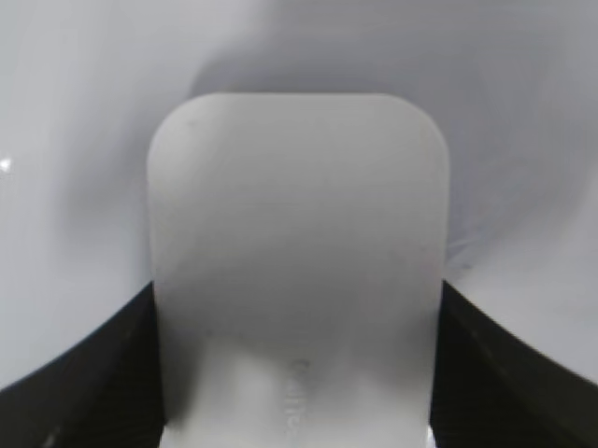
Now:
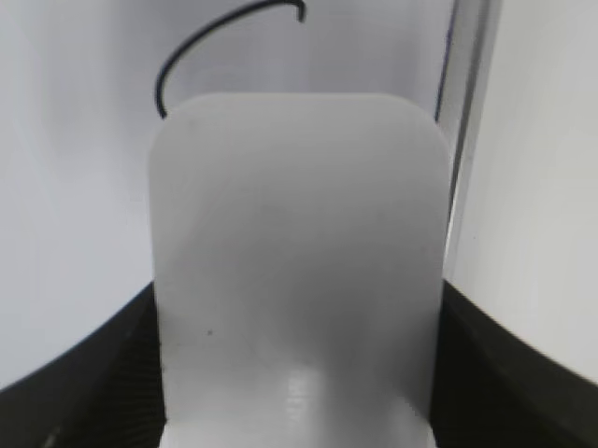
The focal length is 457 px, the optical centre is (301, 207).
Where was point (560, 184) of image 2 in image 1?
out of view
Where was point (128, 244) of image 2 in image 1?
out of view
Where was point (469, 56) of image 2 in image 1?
out of view
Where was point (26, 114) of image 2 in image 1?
out of view
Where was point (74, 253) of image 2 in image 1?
out of view
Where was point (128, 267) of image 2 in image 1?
out of view
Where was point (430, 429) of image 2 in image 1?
moved
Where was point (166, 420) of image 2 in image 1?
moved
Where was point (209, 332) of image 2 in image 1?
moved
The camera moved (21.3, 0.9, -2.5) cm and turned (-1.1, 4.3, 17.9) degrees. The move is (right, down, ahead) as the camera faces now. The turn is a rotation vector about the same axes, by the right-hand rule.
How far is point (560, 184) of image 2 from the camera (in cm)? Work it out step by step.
Match in image 1: out of view, so can't triangulate
Depth ≈ 21.6 cm
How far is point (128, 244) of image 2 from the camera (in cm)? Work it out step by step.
Match in image 1: out of view, so can't triangulate
Depth ≈ 19.2 cm
